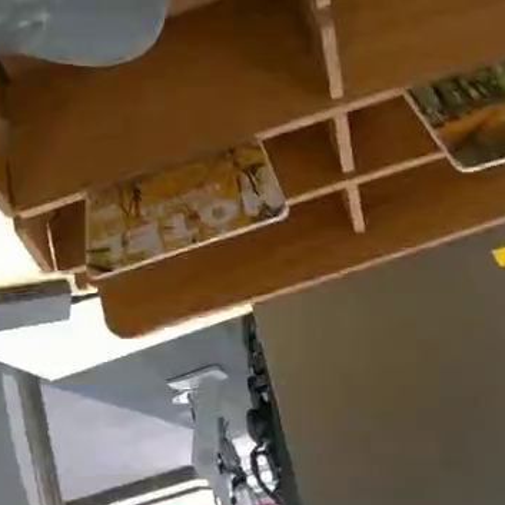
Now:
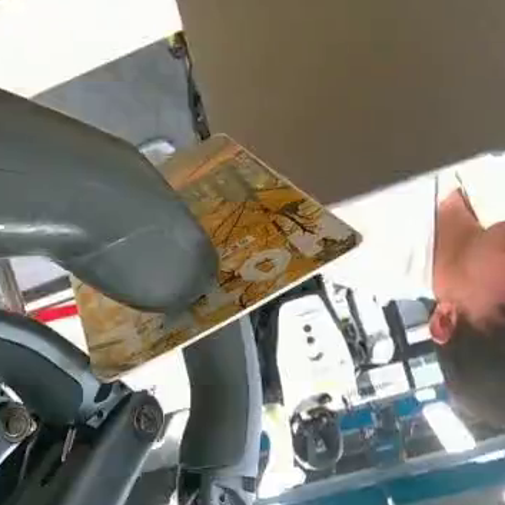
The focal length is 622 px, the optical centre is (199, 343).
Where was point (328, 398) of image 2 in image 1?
out of view
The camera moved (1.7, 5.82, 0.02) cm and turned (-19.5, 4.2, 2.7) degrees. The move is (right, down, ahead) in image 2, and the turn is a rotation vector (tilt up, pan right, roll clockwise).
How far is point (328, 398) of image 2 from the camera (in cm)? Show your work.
In image 1: out of view, so can't triangulate
Depth ≈ 223.8 cm
